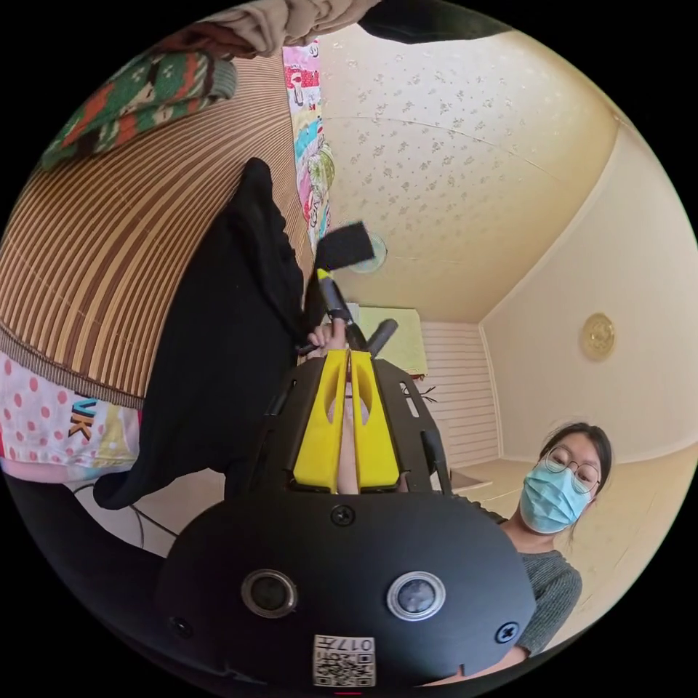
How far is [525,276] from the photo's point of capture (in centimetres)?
200.8

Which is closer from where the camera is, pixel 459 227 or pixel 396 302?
pixel 459 227

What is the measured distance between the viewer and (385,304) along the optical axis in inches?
108.68

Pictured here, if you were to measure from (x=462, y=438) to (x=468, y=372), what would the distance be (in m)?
1.04

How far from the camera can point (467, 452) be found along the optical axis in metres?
2.56

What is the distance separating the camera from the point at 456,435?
8.630 feet

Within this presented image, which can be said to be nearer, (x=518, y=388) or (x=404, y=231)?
(x=404, y=231)

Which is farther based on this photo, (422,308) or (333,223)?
(422,308)

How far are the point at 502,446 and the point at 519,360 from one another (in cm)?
142.4

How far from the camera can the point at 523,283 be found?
2067 millimetres

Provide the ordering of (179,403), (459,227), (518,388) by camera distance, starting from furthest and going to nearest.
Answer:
(518,388), (459,227), (179,403)

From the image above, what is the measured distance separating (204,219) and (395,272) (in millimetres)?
2225

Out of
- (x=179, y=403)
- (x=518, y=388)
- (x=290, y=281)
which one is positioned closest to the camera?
(x=179, y=403)

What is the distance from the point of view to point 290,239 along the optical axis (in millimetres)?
593

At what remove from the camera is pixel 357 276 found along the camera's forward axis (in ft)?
7.29

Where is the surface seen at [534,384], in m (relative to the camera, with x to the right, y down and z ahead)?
(2.404, 0.363, 2.035)

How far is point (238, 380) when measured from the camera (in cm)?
31.3

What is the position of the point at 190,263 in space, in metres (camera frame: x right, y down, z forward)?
(-0.192, -0.110, 0.183)

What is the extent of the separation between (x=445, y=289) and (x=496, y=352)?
146.7 cm

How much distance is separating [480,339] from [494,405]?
1145 millimetres

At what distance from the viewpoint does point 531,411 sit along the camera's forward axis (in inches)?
81.13

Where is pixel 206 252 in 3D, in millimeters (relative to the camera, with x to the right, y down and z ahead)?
(-194, -139, 212)

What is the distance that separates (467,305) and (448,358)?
0.87 m
